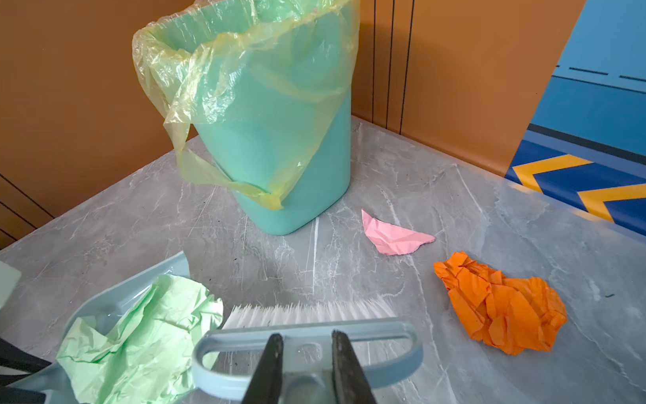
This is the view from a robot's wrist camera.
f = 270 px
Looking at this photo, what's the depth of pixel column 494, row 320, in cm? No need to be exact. Around 29 centimeters
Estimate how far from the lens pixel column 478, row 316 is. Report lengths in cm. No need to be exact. Around 30 centimeters
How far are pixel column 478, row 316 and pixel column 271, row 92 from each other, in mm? Around 298 millimeters
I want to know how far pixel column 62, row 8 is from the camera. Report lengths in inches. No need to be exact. Around 17 inches
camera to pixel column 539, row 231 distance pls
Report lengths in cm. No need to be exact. Around 37 centimeters
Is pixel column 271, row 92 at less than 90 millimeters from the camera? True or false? False
